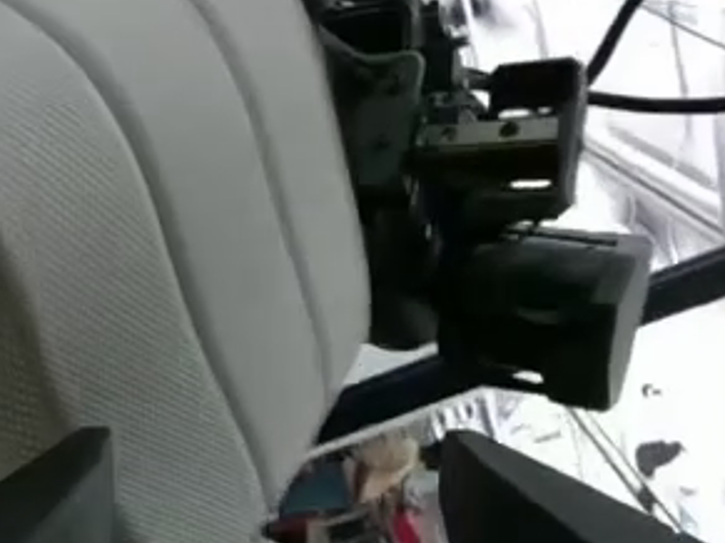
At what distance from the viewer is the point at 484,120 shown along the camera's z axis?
0.969ft

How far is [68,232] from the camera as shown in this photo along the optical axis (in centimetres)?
11.4

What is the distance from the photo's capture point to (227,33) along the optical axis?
157 millimetres

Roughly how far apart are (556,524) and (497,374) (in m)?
0.274

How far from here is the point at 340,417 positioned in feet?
2.458

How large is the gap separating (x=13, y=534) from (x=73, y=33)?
0.083m

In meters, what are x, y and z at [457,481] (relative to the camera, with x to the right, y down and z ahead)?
(0.011, 0.026, 0.103)

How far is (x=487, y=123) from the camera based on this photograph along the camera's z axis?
0.955 ft

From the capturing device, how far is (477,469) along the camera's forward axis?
0.319 ft

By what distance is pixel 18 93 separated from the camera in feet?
0.362

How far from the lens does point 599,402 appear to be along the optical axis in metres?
0.331

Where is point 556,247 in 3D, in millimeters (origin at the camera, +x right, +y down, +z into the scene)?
(74, -9, 341)

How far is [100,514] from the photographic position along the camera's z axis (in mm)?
89

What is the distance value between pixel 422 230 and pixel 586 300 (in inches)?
2.91

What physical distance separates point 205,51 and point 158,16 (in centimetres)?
1.2

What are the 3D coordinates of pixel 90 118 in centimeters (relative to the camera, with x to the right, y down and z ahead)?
(-4.2, -2.4, 12.0)
